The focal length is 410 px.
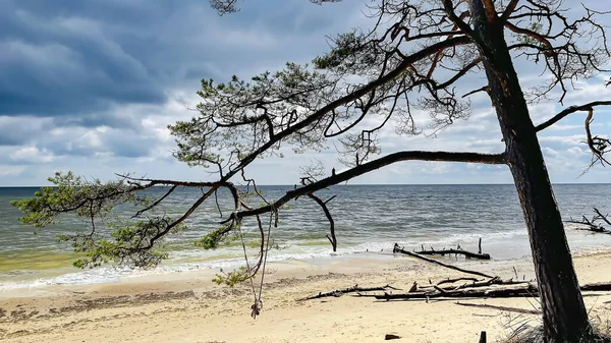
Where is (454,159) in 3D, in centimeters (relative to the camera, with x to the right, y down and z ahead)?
(148, -12, 401)

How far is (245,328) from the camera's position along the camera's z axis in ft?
27.7

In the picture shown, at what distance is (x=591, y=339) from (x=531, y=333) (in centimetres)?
59

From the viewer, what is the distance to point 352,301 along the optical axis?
1001 cm

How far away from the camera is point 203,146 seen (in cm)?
545

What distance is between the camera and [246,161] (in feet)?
15.1

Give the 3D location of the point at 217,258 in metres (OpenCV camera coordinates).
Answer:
(-3.81, 3.74, 17.52)

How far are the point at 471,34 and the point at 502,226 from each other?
3059cm

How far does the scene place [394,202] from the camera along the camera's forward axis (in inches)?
2378

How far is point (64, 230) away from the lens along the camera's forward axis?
28.4 m

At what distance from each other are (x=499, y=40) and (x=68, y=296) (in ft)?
43.4

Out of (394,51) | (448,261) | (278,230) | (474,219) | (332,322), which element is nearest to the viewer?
(394,51)

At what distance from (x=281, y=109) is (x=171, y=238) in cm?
1751

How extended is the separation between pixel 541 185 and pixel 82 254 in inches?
781

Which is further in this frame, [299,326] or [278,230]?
[278,230]

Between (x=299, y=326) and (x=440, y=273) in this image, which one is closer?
(x=299, y=326)

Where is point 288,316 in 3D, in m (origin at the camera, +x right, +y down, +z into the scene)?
(-0.38, 3.29, 9.21)

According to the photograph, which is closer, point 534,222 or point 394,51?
point 534,222

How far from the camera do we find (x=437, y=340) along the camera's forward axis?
17.9 ft

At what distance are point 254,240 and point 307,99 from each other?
54.6ft

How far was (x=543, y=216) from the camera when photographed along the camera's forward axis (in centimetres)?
353

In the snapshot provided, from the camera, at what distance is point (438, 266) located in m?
16.1

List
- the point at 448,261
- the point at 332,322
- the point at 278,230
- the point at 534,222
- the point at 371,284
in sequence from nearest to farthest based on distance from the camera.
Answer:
the point at 534,222 < the point at 332,322 < the point at 371,284 < the point at 448,261 < the point at 278,230
